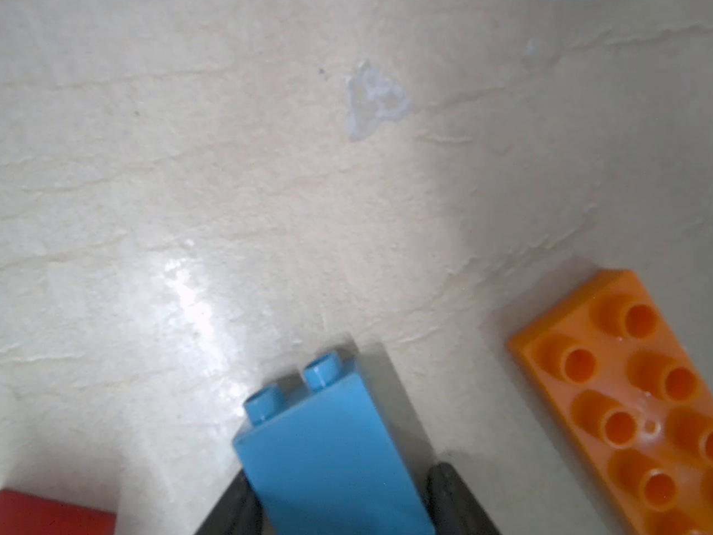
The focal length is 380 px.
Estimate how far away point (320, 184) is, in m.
0.096
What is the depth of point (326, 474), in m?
0.082
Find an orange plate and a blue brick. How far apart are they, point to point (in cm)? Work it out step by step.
Orange plate: pixel (606, 361), depth ≈ 8.9 cm
Blue brick: pixel (317, 451), depth ≈ 8.2 cm
Offset in the image plane ≈ 7.0 cm
Depth offset = 8.9 - 8.2 = 0.7 cm
Total distance = sqrt(offset in the image plane^2 + depth offset^2) = sqrt(7.0^2 + 0.7^2) = 7.0 cm
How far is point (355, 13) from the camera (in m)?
0.095
